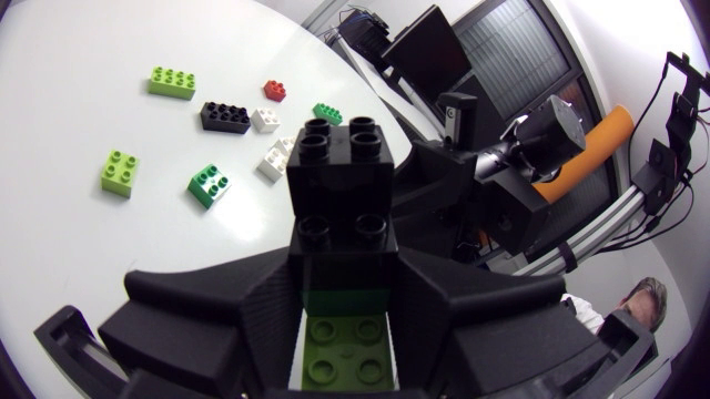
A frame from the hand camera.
Operator: Can you see the black brick? Reply YES or NO.
Robot: YES
Operator: How far is pixel (385, 302) from me, looking through this camera?
Robot: 3.5 inches
Operator: Which is the more faraway one, pixel (131, 180) or pixel (162, 106)?
Robot: pixel (162, 106)
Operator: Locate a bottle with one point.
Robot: I can't answer that: there isn't a bottle in the photo.
